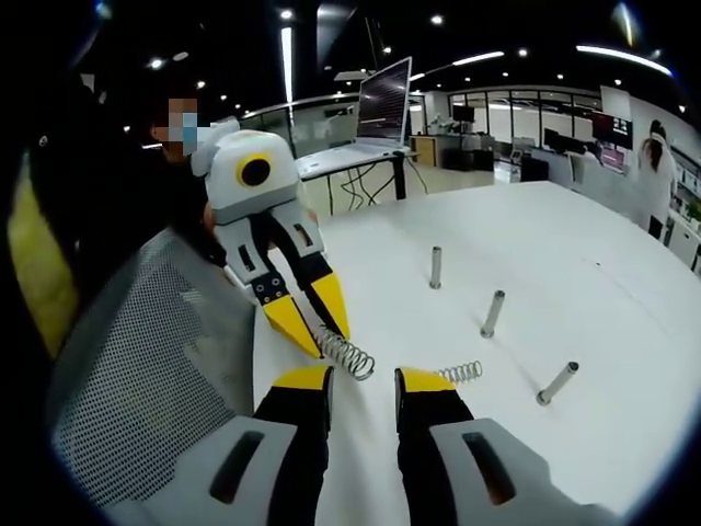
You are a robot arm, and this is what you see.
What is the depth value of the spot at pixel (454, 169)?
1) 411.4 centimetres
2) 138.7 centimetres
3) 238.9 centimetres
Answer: 1
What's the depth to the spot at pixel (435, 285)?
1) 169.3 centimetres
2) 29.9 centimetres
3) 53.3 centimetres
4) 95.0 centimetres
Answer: 2
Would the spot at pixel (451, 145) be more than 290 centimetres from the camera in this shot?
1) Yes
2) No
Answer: 1
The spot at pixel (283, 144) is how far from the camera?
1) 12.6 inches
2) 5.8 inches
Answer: 2
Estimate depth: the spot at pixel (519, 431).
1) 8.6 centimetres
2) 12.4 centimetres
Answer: 2
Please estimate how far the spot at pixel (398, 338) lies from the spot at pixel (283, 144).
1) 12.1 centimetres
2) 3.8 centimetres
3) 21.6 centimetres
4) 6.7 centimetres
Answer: 3
